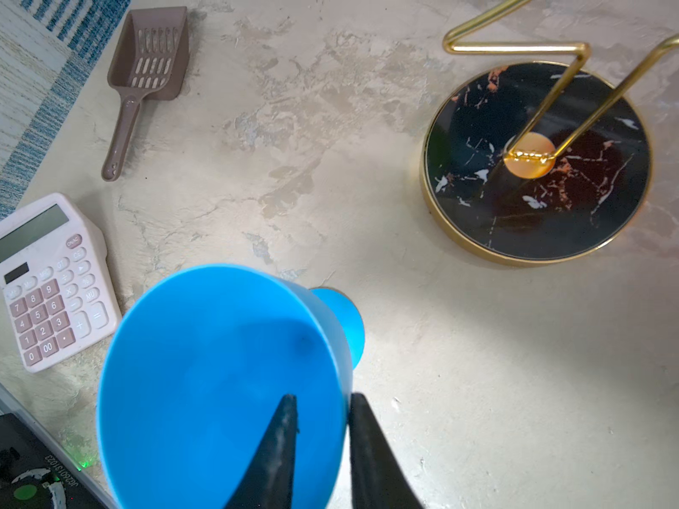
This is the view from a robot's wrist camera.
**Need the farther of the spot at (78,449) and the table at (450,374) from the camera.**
The spot at (78,449)

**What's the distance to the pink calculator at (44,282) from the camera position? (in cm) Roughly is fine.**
28 cm

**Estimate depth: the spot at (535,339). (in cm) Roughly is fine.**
22 cm

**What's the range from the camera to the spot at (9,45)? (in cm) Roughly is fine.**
33 cm

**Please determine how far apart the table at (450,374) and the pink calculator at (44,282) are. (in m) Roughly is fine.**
0.40 m

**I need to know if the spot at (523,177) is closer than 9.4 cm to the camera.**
No

